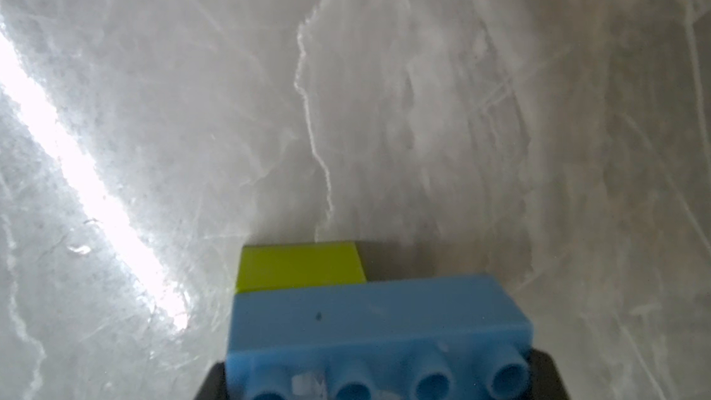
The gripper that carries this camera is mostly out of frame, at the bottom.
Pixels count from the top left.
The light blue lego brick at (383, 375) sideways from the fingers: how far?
Around 11 millimetres to the right.
